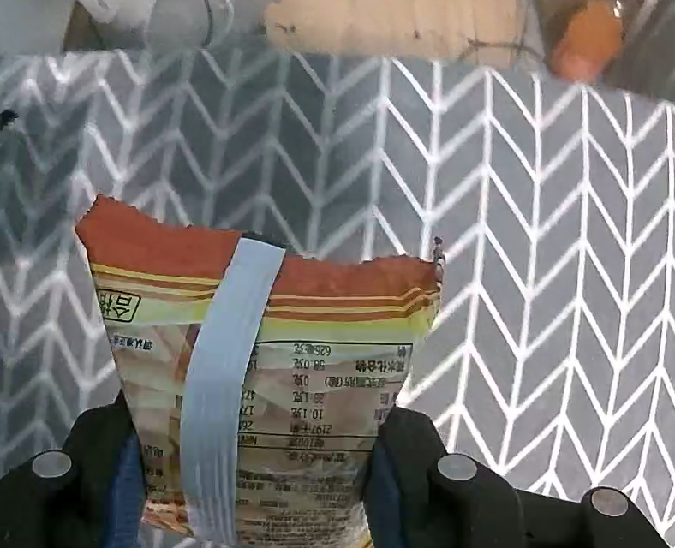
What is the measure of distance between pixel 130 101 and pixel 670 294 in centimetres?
31.3

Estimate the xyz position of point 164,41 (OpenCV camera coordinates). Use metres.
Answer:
(-0.360, -0.499, 1.010)

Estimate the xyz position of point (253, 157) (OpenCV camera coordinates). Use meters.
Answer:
(-0.042, -0.059, 0.261)

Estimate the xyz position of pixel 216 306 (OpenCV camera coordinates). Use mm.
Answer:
(-21, 6, 92)

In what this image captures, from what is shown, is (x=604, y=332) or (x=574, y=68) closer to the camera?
(x=604, y=332)

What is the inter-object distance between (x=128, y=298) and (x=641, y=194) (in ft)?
0.843

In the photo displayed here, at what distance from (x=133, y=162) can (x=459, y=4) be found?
3.113ft

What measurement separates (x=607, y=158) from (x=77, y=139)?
29.3cm

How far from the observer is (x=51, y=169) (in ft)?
0.877

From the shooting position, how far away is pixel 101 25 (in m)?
1.021

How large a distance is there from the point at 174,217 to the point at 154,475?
7.42 inches

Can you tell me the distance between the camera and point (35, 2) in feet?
2.783

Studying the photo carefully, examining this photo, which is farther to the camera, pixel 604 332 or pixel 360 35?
pixel 360 35

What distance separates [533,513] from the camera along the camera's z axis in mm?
77

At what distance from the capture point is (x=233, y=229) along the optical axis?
258mm

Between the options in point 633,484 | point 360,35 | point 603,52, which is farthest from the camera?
point 360,35

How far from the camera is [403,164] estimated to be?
25.6cm

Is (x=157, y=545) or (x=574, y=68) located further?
(x=574, y=68)

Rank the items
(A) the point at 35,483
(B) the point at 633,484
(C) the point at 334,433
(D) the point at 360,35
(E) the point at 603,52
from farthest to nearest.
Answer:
(D) the point at 360,35 > (E) the point at 603,52 > (B) the point at 633,484 > (C) the point at 334,433 > (A) the point at 35,483

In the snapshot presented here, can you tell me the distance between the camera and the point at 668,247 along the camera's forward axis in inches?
9.54

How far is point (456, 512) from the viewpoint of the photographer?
7.4 cm

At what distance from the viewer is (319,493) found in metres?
0.095

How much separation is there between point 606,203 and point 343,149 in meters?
0.141
